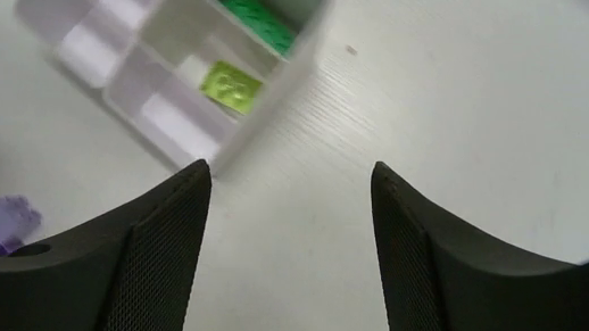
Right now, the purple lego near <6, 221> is 31.4 centimeters from the gripper tips.
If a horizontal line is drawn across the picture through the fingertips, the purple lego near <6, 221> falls below it.
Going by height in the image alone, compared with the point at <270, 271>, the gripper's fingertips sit higher.
